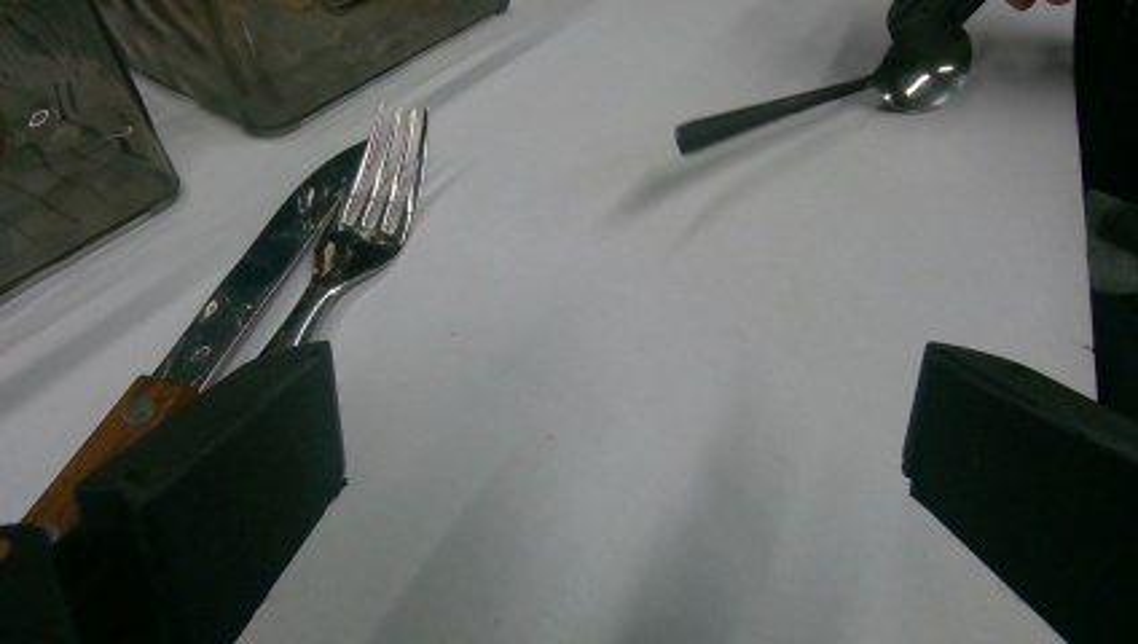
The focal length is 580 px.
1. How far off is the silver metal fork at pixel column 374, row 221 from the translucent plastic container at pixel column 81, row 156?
around 7.3cm
